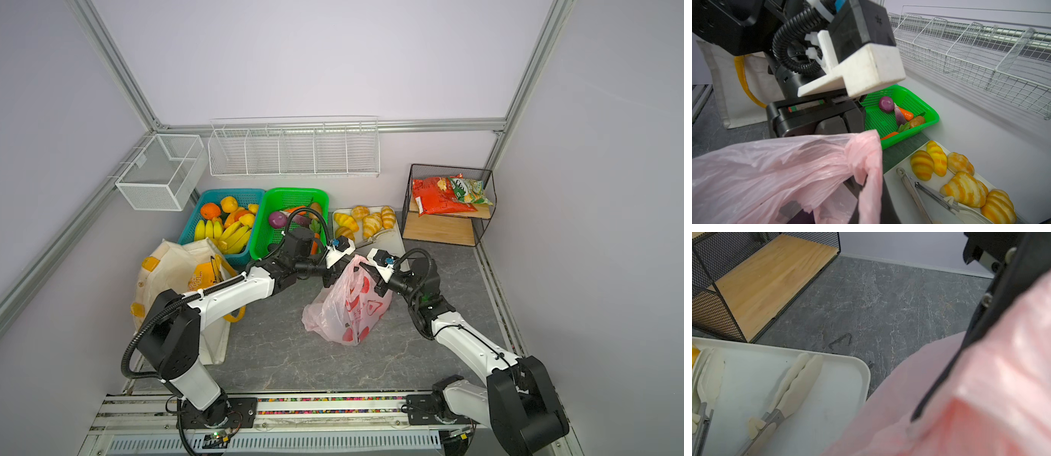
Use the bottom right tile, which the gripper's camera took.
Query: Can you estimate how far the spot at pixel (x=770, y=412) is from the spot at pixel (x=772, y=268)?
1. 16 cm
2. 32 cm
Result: 2
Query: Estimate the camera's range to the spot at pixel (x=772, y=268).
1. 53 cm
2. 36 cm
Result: 1
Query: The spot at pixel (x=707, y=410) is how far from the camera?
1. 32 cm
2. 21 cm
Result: 1
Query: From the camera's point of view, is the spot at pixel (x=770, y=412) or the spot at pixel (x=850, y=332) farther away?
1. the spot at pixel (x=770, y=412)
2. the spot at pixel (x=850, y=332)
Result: 2
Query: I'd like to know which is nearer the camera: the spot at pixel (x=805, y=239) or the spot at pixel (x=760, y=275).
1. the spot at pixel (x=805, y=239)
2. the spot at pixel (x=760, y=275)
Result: 2
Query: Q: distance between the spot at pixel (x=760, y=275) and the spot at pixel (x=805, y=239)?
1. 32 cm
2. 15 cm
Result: 2
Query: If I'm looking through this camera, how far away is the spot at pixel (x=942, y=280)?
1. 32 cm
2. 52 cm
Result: 2
